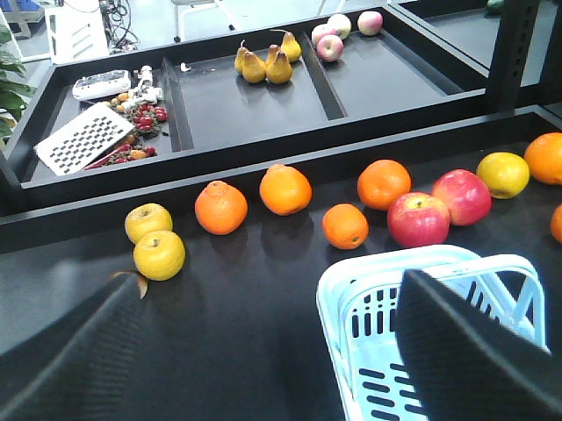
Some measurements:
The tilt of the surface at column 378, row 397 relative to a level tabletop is 2 deg.
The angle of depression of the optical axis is 41 deg.
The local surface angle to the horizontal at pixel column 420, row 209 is 12 deg.
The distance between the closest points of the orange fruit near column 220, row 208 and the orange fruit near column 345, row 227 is 14 cm.
